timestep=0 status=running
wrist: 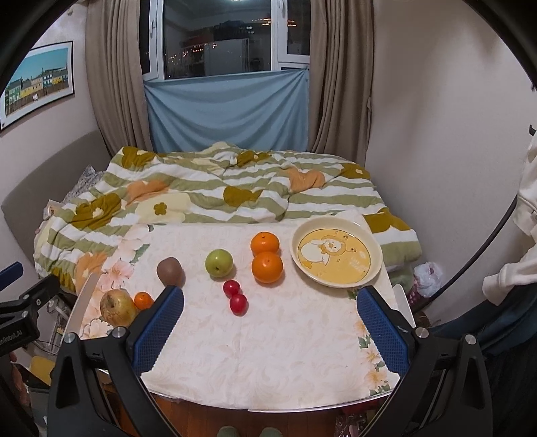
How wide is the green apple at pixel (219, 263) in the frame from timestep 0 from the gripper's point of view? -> 54 mm
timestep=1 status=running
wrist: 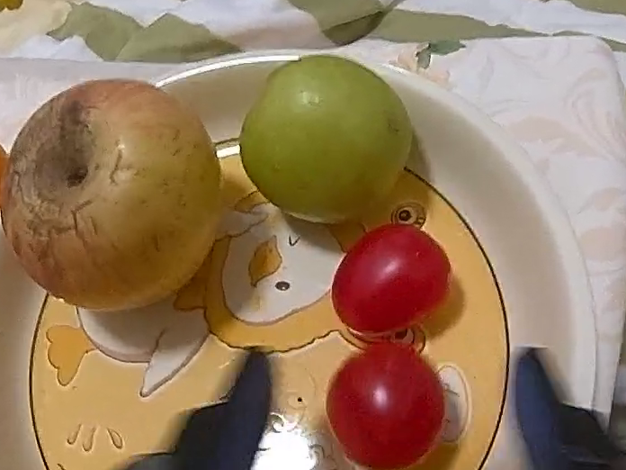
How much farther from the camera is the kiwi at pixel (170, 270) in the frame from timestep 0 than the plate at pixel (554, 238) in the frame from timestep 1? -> 210 mm
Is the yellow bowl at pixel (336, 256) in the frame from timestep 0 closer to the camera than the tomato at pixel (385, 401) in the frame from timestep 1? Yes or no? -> no
